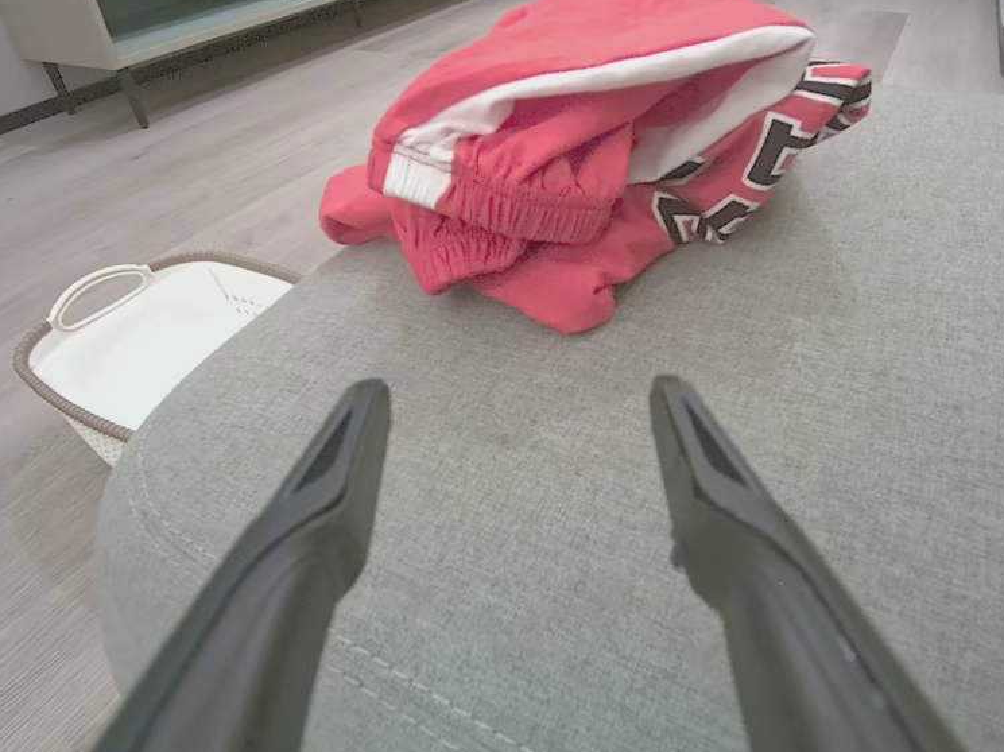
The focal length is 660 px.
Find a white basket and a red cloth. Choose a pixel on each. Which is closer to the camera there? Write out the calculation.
White basket: at (105, 361), depth ~ 65.1 cm
Red cloth: at (585, 146), depth ~ 21.0 cm
Comparison: 21.0 < 65.1
Answer: red cloth
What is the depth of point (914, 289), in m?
0.23
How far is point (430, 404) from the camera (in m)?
0.22
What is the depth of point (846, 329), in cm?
21.7
